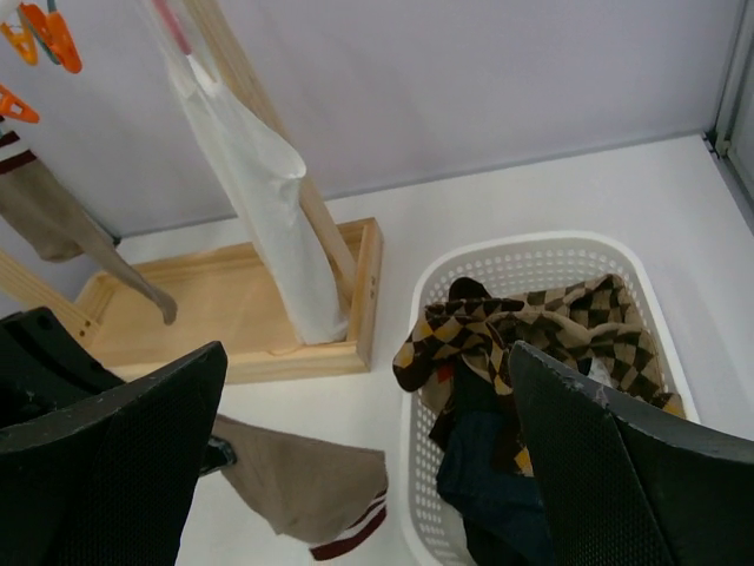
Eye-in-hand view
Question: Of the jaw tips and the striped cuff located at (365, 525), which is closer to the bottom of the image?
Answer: the striped cuff located at (365, 525)

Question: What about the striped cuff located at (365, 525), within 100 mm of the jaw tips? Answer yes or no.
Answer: no

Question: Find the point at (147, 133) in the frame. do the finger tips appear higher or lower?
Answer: lower

